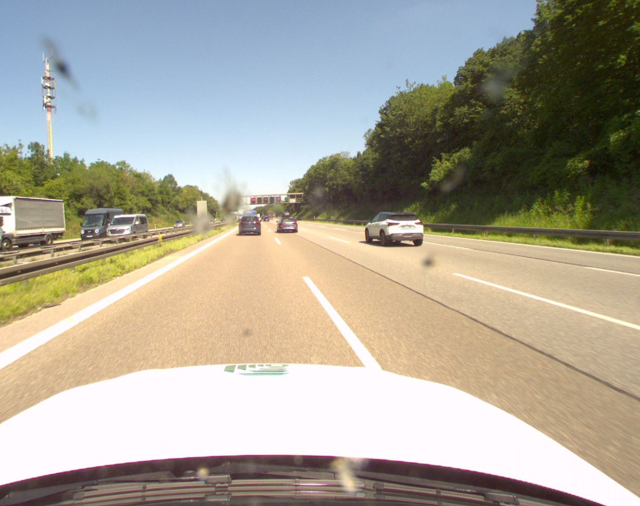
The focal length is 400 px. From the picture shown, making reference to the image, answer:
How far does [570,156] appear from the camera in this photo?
94.9ft

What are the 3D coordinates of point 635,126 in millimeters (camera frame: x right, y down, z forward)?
(15603, -6481, 22788)

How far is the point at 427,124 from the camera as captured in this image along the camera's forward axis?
159 feet

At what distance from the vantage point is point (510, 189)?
109 ft

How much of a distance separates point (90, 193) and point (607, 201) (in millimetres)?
71425

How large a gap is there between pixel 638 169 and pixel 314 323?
83.9 feet

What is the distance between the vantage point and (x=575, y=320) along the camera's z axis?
628 centimetres

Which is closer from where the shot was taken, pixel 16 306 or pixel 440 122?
pixel 16 306

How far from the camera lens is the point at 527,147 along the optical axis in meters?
32.9

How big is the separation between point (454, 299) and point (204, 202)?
114 ft

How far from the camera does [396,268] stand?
1181 centimetres

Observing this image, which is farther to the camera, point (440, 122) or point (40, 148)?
point (40, 148)

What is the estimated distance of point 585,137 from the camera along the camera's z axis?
97.9 feet

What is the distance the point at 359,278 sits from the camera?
395 inches

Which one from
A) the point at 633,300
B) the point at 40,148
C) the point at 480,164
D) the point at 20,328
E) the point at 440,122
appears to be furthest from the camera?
the point at 40,148

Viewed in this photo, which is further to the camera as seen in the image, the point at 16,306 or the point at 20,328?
the point at 16,306

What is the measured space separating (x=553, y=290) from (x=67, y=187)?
65712mm

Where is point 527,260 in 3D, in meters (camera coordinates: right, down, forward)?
(6.21, 0.14, 13.76)

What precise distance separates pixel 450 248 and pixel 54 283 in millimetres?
15627

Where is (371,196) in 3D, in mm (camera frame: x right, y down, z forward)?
(8263, -9935, 71182)

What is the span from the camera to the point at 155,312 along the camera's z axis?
6.11m

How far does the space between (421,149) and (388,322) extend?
5067 cm

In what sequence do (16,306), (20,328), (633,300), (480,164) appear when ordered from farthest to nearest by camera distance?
(480,164) → (633,300) → (16,306) → (20,328)
